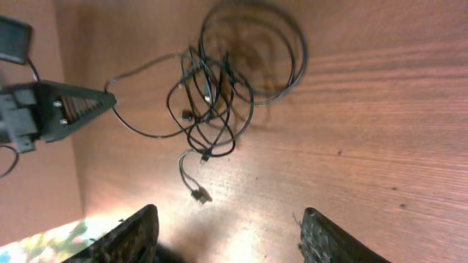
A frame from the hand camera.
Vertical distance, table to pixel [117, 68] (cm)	0.0
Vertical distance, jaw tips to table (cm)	19.0
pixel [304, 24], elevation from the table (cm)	0.0
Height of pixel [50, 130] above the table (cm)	19.5
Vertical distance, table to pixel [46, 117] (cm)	19.6
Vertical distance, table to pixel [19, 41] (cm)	21.0
